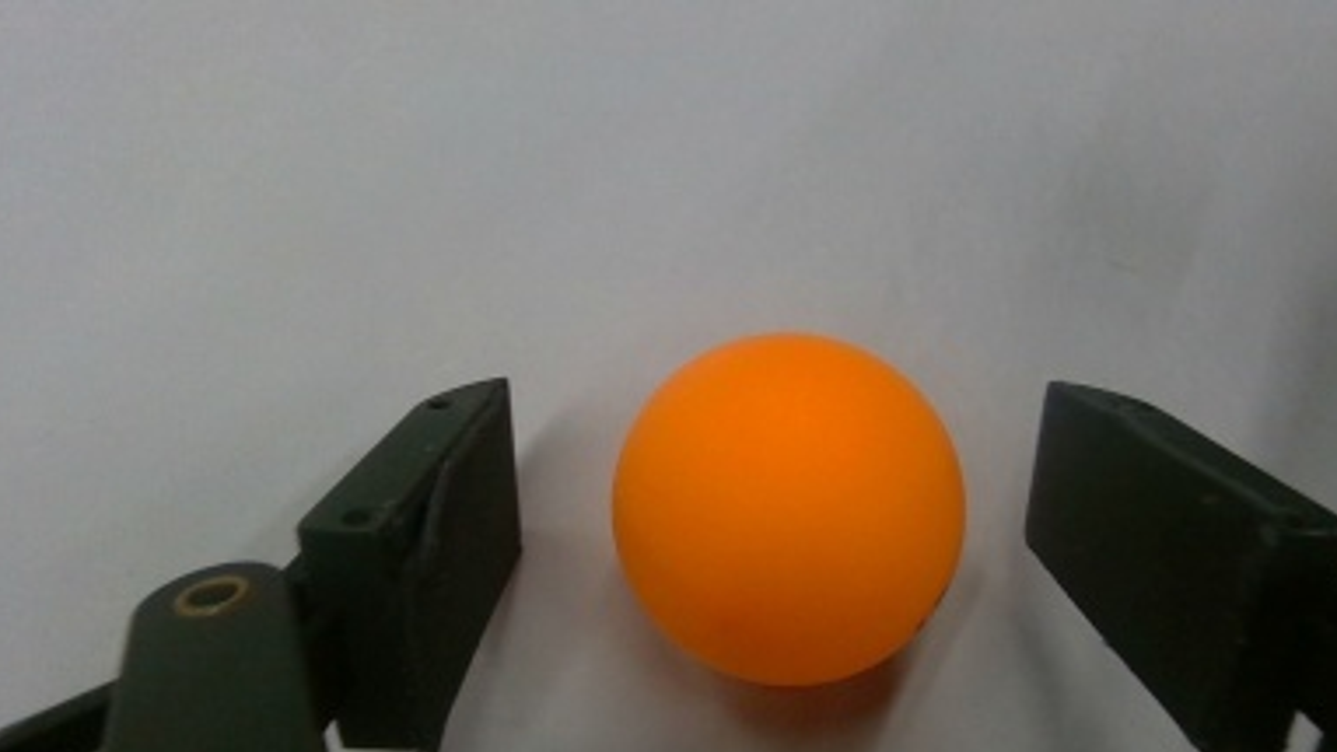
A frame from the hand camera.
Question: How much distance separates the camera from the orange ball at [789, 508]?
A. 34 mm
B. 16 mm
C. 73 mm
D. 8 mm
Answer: C

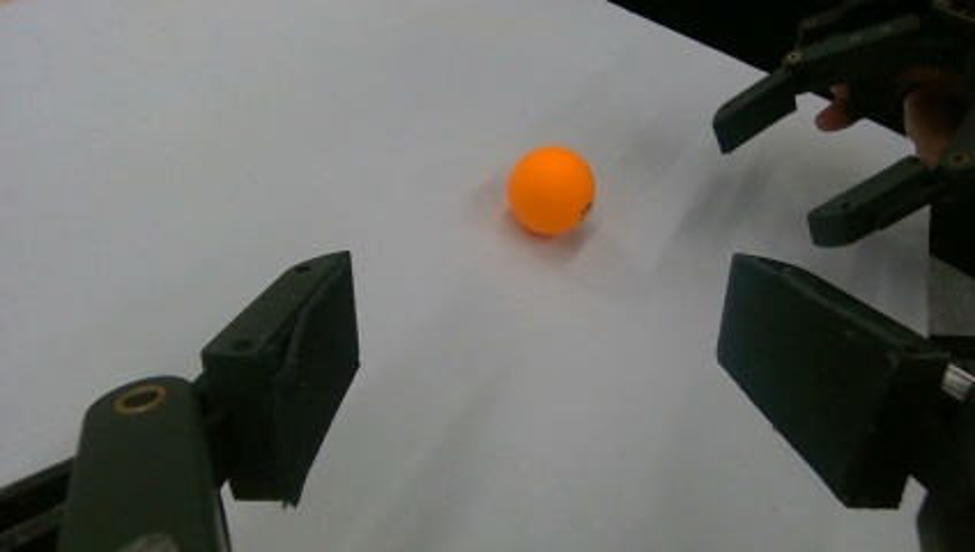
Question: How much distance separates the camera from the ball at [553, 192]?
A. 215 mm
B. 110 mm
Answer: A

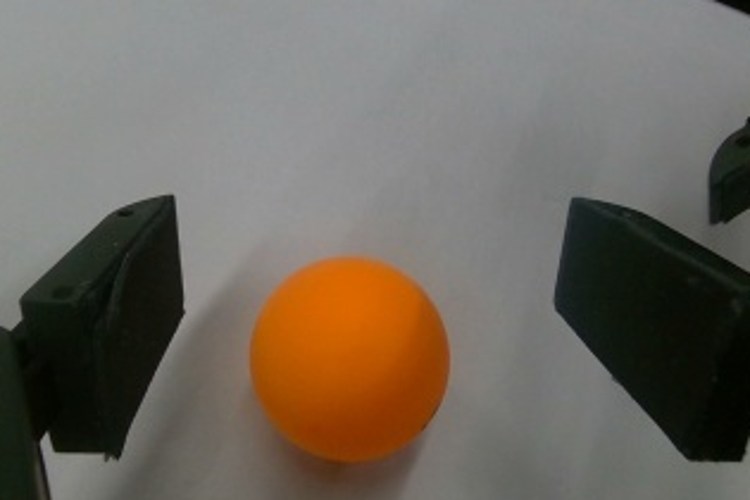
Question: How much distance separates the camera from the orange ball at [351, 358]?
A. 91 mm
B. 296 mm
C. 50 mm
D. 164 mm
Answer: A

